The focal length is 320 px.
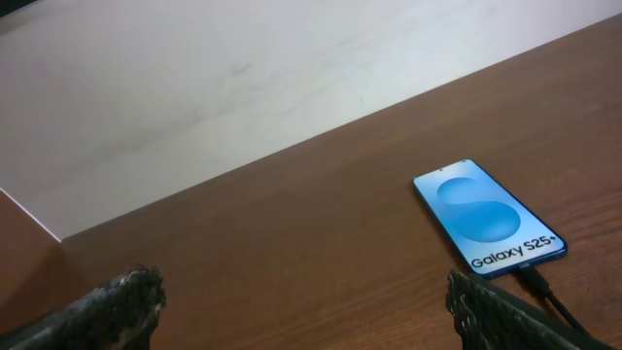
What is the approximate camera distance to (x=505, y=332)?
0.075 meters

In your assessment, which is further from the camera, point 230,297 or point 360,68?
point 360,68

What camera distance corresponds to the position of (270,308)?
1.043ft

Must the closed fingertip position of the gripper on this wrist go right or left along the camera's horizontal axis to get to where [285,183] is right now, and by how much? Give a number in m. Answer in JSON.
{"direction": "left", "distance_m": 0.043}

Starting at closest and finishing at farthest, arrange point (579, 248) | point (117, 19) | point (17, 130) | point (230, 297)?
point (579, 248), point (230, 297), point (117, 19), point (17, 130)

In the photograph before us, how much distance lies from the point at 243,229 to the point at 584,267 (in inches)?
14.76

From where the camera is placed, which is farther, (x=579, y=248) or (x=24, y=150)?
(x=24, y=150)

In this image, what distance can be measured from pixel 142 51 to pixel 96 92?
11.7cm

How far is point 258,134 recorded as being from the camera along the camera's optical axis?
62.1 cm

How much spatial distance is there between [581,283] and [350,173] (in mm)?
292

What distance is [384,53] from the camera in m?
0.574

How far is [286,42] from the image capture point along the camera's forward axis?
0.548 meters

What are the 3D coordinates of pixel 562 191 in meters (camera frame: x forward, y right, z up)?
(0.303, 0.243, -0.015)

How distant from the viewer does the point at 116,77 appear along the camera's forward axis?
1.799 ft

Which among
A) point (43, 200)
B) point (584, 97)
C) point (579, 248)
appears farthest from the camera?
point (43, 200)

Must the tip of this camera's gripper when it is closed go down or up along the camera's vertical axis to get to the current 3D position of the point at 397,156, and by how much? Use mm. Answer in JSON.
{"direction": "up", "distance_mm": 62}

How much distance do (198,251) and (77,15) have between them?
430mm

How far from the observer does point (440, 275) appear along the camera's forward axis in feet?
0.908

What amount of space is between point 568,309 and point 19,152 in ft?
2.741

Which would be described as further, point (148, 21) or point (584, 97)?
point (148, 21)

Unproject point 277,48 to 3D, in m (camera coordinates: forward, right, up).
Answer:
(0.551, -0.060, 0.223)

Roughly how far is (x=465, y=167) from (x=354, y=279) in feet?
0.620

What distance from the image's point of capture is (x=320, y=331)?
0.909ft

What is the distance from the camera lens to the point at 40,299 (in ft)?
1.660

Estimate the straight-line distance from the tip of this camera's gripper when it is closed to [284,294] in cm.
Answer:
25.0

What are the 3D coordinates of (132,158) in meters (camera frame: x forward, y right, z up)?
(0.619, -0.354, 0.033)

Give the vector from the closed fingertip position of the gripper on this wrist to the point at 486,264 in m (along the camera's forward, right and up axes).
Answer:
(0.166, 0.146, -0.041)
